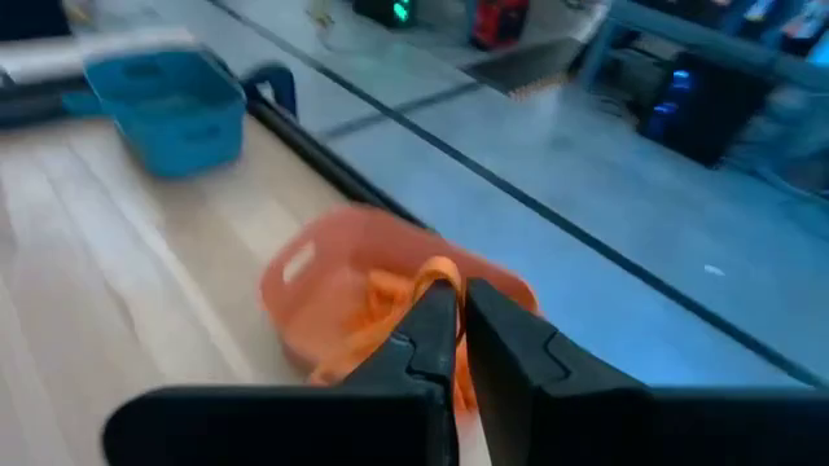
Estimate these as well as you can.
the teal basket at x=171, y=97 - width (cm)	16.5
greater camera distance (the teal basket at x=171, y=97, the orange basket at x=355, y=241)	teal basket
